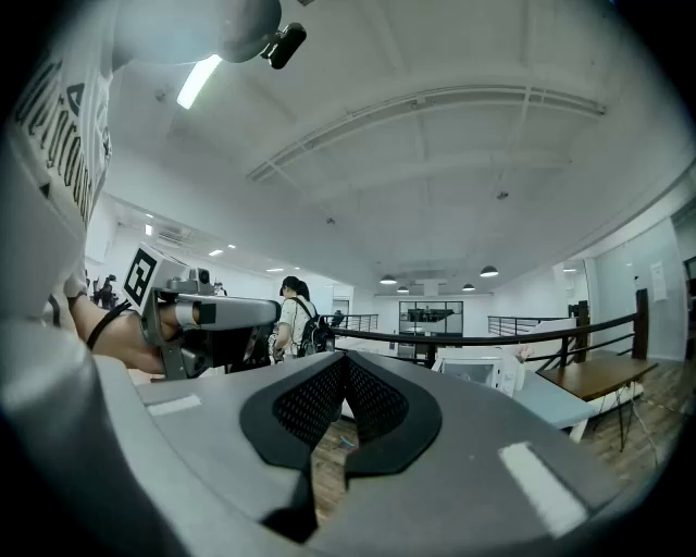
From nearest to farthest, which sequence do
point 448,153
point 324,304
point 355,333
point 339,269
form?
1. point 355,333
2. point 448,153
3. point 339,269
4. point 324,304

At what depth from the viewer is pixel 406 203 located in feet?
11.498

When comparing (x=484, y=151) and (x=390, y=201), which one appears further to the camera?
(x=390, y=201)

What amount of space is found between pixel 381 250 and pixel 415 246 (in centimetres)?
120.4

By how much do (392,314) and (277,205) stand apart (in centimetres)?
628.5

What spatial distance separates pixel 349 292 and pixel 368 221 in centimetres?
337.6

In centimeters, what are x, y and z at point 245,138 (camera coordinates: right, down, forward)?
(-156.4, -196.9, 178.3)

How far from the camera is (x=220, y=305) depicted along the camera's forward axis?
0.446 ft

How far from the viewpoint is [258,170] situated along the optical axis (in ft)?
7.561

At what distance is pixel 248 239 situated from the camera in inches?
110.53

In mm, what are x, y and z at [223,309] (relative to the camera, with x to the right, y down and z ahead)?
(-126, 38, 136)

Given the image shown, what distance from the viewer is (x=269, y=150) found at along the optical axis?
6.489ft

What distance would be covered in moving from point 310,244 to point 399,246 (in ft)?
9.749

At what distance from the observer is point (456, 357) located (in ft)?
2.457

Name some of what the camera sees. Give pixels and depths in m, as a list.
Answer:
- microwave (481, 372): 0.700 m

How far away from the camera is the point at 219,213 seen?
2259 mm

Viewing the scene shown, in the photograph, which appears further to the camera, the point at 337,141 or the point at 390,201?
the point at 390,201

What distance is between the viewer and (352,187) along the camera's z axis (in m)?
3.052
